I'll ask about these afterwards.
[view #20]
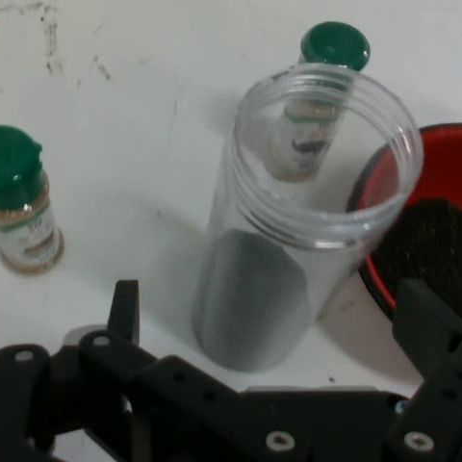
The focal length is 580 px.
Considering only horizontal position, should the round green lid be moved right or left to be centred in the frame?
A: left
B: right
A
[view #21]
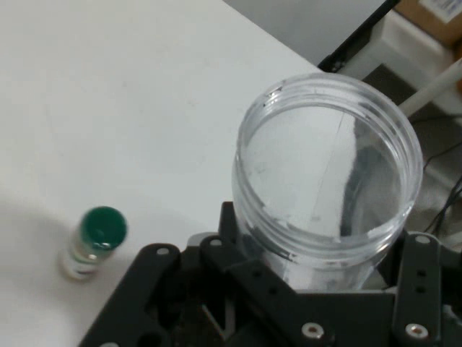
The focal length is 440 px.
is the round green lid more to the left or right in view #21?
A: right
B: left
B
